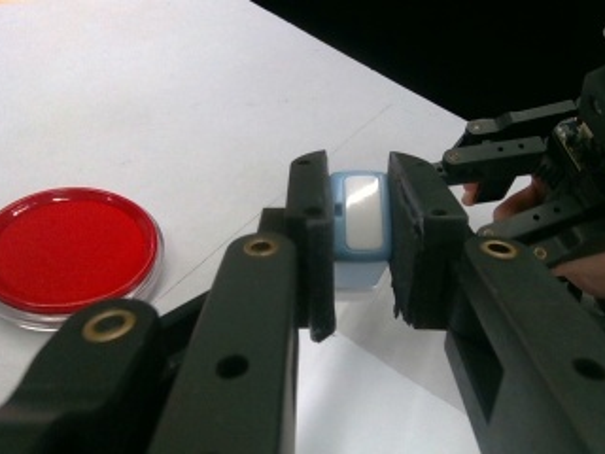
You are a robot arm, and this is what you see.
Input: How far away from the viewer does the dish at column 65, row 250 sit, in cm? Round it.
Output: Approximately 20 cm.
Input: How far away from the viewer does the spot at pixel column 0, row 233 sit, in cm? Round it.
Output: Approximately 20 cm.
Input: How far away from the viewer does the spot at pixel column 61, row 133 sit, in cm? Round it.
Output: Approximately 27 cm.
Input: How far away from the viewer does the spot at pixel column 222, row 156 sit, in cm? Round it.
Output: Approximately 30 cm.
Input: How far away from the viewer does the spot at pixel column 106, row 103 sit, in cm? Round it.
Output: Approximately 30 cm.
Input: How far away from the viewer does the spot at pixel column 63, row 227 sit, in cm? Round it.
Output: Approximately 21 cm.
